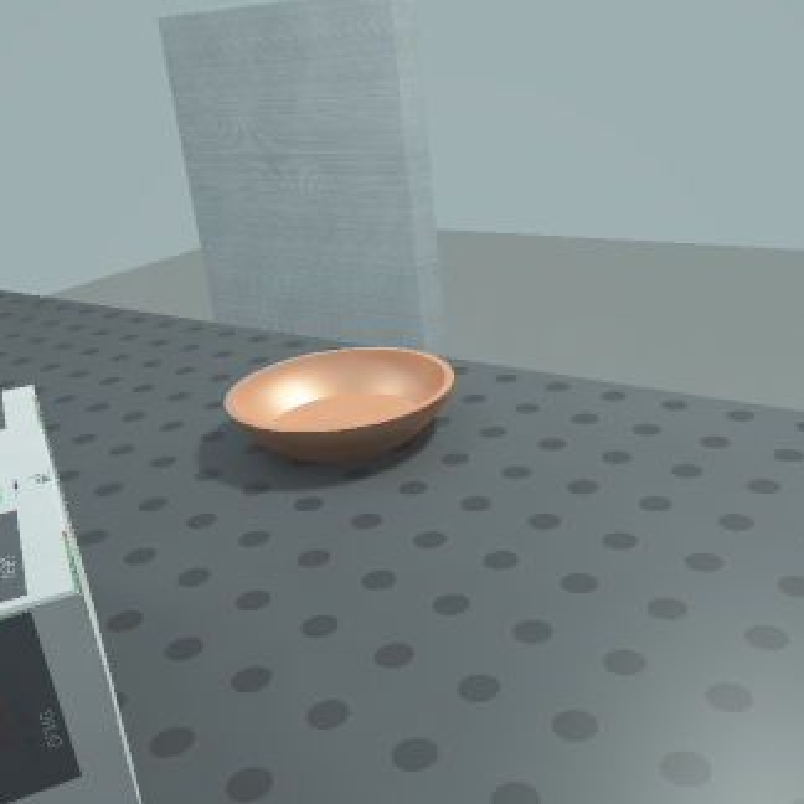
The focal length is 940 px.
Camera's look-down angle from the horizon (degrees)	22 deg
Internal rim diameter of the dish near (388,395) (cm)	10.4 cm
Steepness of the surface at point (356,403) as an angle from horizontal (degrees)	2 deg
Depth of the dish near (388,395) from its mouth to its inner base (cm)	1.9 cm
